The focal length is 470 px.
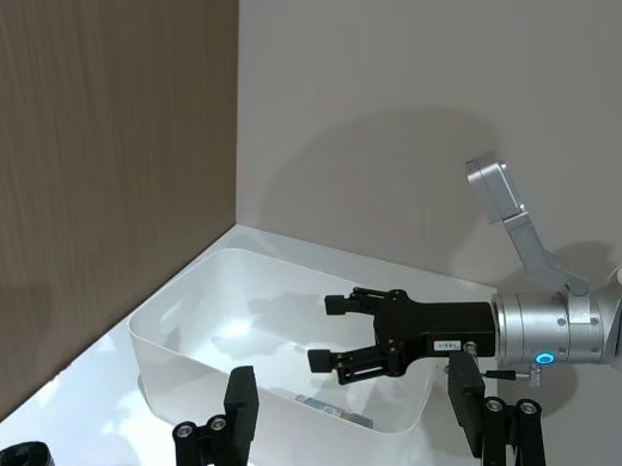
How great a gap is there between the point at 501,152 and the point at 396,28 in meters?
0.238

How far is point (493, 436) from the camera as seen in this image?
0.148m

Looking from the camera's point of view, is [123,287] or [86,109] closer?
[86,109]

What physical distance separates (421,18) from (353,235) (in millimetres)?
368

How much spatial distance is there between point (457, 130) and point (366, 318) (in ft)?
1.051

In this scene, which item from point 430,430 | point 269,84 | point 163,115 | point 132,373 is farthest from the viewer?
point 269,84

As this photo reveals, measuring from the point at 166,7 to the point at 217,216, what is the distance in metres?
0.361

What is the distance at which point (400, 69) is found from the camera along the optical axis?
0.686 meters

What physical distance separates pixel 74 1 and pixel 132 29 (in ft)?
0.274

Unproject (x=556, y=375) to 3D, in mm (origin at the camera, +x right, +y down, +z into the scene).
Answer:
(436, 254, 818)

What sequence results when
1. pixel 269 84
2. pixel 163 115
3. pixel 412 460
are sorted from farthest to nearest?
1. pixel 269 84
2. pixel 163 115
3. pixel 412 460

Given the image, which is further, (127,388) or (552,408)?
(552,408)

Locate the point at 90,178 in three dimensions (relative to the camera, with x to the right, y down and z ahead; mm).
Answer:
(-248, -61, 538)

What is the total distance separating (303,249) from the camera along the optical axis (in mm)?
853

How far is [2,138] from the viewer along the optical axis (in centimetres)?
42.8

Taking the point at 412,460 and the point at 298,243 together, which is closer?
the point at 412,460

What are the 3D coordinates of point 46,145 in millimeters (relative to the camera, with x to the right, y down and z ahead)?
(-262, -87, 473)

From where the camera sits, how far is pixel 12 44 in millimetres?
414

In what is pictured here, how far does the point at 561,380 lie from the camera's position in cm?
81.2

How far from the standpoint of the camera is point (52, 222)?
50.4cm

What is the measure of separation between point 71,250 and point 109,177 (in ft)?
0.310

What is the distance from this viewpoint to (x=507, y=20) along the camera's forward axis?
23.97 inches

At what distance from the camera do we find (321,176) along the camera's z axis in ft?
2.645
